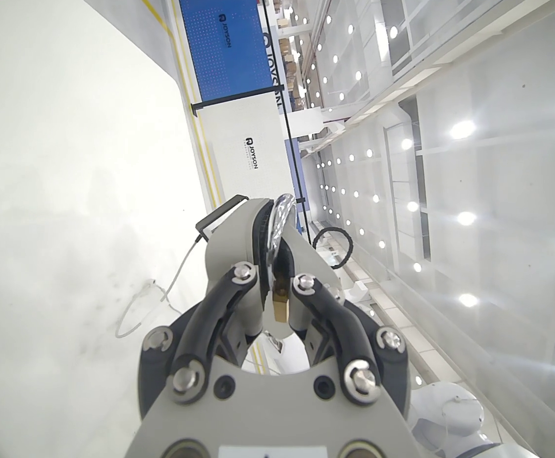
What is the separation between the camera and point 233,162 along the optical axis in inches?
116.92

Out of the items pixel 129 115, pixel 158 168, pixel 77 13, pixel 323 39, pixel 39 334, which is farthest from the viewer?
pixel 323 39

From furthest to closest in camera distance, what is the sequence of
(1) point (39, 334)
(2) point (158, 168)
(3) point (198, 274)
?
(3) point (198, 274) > (2) point (158, 168) > (1) point (39, 334)

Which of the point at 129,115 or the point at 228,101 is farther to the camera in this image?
the point at 228,101

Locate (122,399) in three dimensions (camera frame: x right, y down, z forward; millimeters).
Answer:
(-173, 190, 251)

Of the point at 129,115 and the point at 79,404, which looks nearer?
the point at 79,404

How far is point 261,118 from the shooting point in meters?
2.819

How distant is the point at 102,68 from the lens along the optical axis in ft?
0.965

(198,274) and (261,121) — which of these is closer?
(198,274)

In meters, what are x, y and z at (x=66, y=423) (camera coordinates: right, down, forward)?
(-0.179, 0.165, 0.181)

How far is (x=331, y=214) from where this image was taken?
27.354ft

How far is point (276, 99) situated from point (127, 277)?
2.976m

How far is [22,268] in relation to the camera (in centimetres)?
17.0

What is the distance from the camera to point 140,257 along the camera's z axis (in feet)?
1.074

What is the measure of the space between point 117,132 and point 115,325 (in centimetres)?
25.2

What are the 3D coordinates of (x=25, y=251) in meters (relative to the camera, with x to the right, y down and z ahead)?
(-0.201, 0.018, 0.175)

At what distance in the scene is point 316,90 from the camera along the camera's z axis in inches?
310.29

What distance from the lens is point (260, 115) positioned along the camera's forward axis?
2.807 metres

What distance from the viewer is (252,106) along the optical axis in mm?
2780

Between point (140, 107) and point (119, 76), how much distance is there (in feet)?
0.185

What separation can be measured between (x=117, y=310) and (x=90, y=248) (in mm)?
79

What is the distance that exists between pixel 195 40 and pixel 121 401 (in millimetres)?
3377

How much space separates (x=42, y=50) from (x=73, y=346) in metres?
0.285
